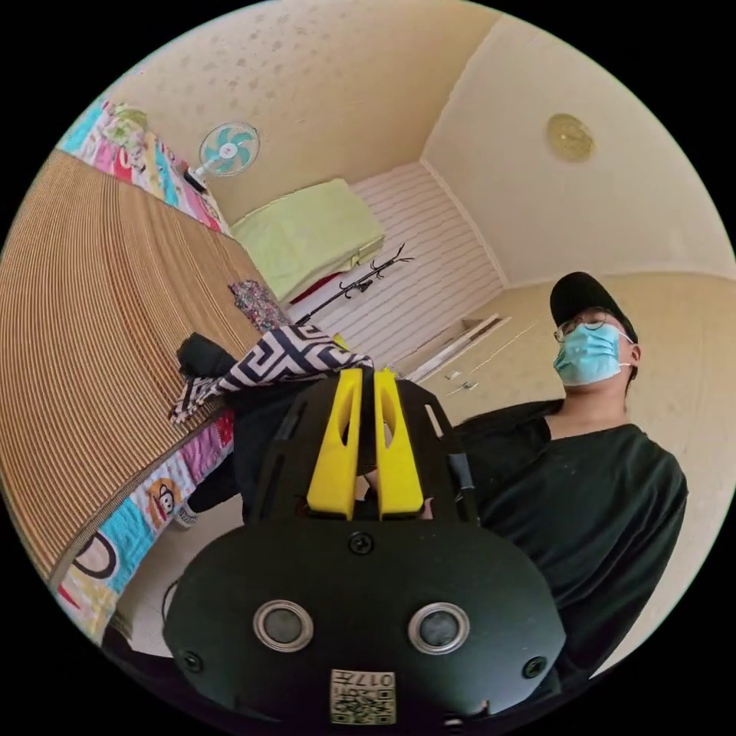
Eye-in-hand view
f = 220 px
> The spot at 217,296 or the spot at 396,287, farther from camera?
The spot at 396,287
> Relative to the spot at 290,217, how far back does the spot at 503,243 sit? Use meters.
0.4 meters
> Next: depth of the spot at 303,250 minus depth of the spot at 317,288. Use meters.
-0.4 meters
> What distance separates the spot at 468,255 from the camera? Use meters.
2.5 meters
